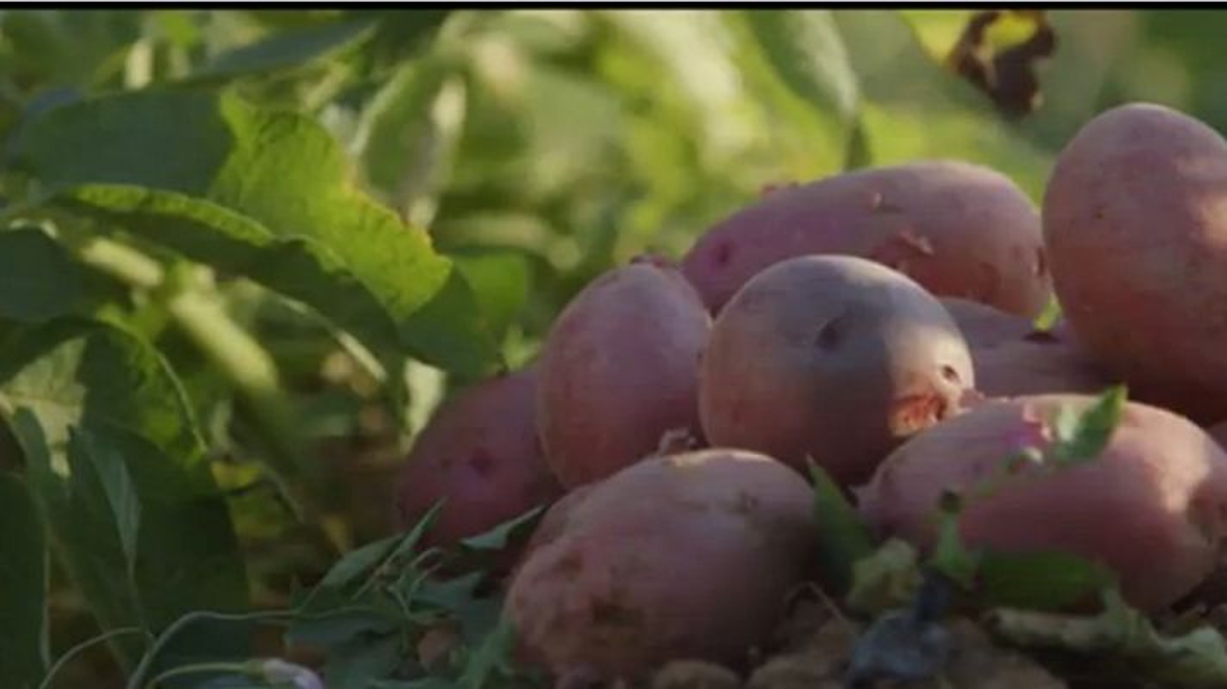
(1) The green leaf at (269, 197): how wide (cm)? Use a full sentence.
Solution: For the green leaf at (269, 197), the width is 4.8 cm.
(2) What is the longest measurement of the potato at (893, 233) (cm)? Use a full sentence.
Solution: The object referred to as the potato at (893, 233) is roughly 8.6 cm long.
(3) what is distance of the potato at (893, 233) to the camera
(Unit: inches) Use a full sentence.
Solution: The depth of the potato at (893, 233) is 40.6 in.
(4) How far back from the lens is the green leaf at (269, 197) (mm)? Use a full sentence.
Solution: In this image, the depth of the green leaf at (269, 197) is roughly 1132 mm.
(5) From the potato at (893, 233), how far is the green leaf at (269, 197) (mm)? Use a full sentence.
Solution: From the potato at (893, 233) to the green leaf at (269, 197) it is 196 mm.
